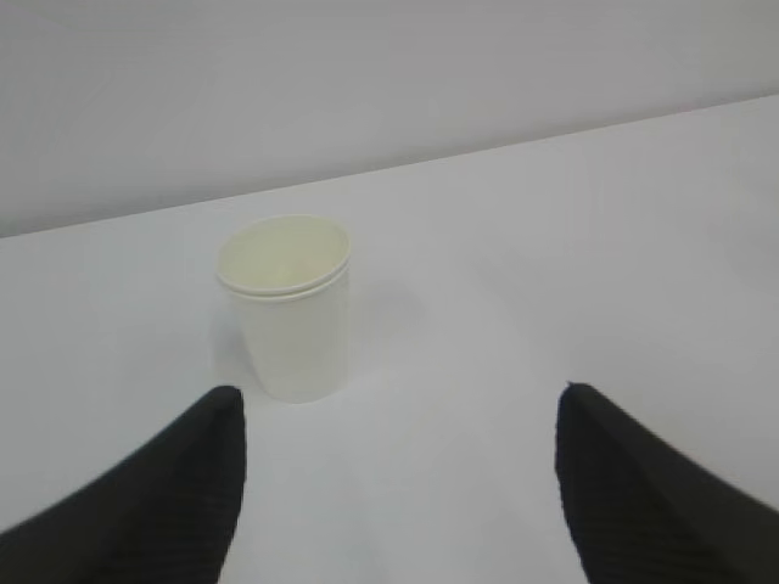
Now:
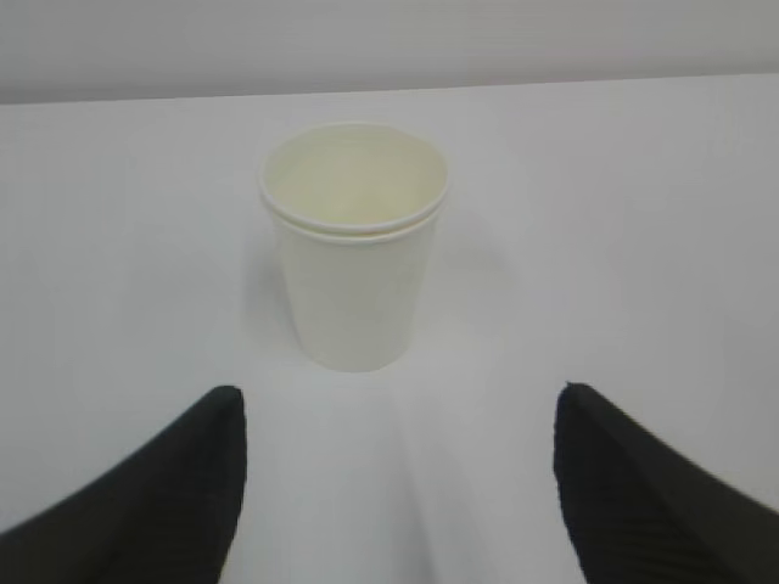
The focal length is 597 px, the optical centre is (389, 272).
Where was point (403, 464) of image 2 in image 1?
[351, 461]
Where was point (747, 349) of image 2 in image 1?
[602, 339]
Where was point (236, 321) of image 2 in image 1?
[210, 380]
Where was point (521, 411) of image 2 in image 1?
[437, 410]
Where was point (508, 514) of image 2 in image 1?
[431, 481]
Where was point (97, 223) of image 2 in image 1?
[84, 321]
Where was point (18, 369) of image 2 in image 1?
[40, 442]
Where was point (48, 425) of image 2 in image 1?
[72, 479]
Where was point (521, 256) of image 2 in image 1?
[430, 295]
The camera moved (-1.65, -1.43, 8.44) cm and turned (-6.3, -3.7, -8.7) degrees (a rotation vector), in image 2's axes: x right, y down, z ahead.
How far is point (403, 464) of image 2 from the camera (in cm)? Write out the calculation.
In image 1: (351, 461)
Lens distortion: small
Without the rotation = (351, 461) rotated by (6.3, 3.7, 8.7) degrees = (368, 386)
Parallax in y = 386 - 464 = -78 px
Pixels from centre = 386 - 272 = 114 px
Depth = (focal length · move down - pixels from centre · move ahead) / parallax = (597 · (-1.43) - 114 · 8.44) / (-78) = (-853.71 - 962.16) / (-78) = -1815.87 / (-78) = 23.3 cm
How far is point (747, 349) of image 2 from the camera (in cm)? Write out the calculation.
In image 1: (602, 339)
Lens distortion: small
Without the rotation = (602, 339) rotated by (6.3, 3.7, 8.7) degrees = (636, 309)
Parallax in x = 636 - 747 = -111 px
Pixels from centre = 636 - 389 = 247 px
Depth = (focal length · move right - pixels from centre · move ahead) / parallax = (597 · (-1.65) - 247 · 8.44) / (-111) = (-985.05 - 2084.68) / (-111) = -3069.73 / (-111) = 27.7 cm
